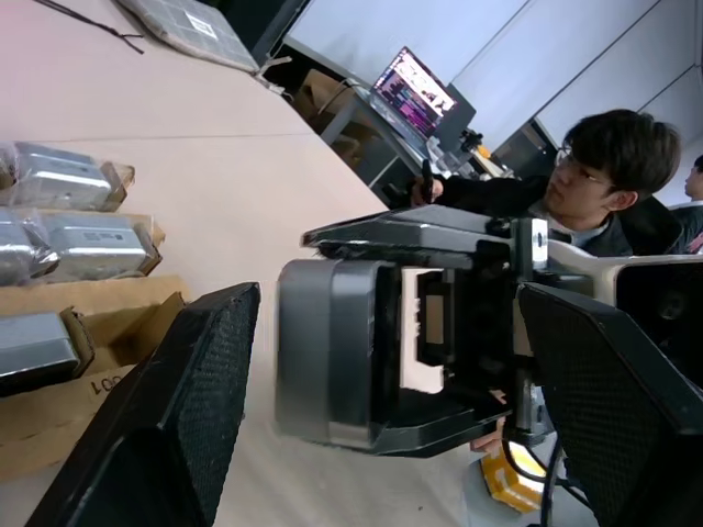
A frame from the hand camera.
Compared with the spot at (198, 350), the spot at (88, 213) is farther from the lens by 13 centimetres.
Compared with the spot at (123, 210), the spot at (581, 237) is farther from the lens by 72 centimetres.
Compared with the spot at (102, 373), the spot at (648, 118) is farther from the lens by 68 centimetres.
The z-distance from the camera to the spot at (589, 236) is 100 centimetres.
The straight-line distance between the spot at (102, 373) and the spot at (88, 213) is 8 centimetres.
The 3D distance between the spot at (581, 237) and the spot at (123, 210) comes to 99 centimetres.
